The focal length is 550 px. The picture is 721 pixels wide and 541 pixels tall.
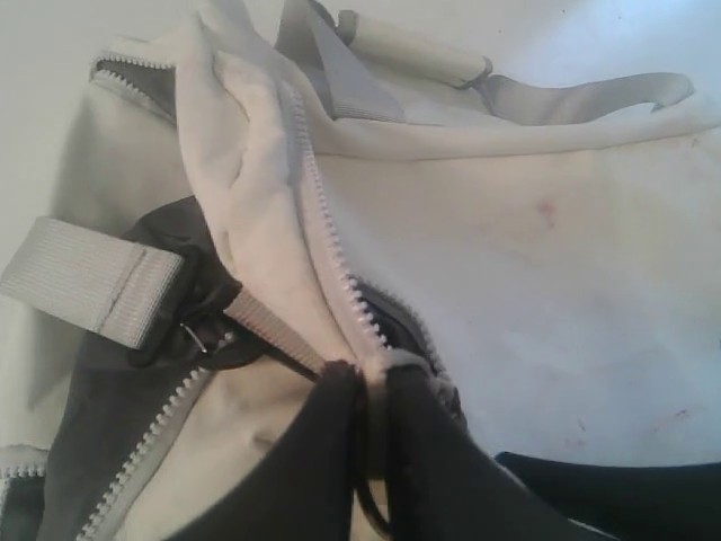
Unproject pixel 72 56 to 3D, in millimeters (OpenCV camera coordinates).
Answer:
(-185, -122, 363)

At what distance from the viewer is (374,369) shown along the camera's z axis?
107mm

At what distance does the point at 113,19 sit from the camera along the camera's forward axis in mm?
388

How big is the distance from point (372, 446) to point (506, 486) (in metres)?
0.032

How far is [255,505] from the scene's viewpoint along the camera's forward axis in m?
0.067

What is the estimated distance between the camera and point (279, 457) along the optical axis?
0.259ft

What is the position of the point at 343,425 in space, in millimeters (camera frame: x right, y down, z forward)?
(-2, 28, 87)

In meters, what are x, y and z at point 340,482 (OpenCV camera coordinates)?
(-0.002, 0.032, 0.075)

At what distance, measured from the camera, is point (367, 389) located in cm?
10.0

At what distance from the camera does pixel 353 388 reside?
9.9 cm

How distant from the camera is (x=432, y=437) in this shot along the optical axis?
84 mm

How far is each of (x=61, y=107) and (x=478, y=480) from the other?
0.354m

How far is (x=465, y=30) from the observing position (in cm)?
50.6

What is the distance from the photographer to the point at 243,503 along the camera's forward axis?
0.067 m

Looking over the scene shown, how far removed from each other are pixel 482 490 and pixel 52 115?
1.158 feet
